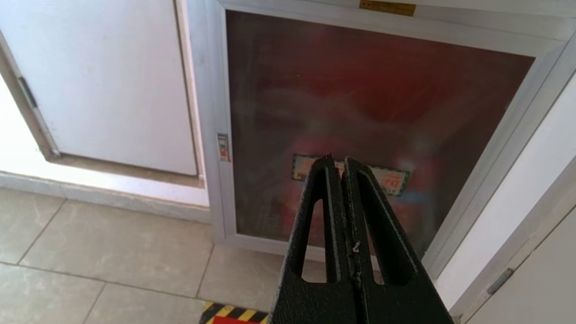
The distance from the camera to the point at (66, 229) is 136.8 centimeters.
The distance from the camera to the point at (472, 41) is 64.9 centimeters.
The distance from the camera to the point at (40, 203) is 143.5 centimeters.
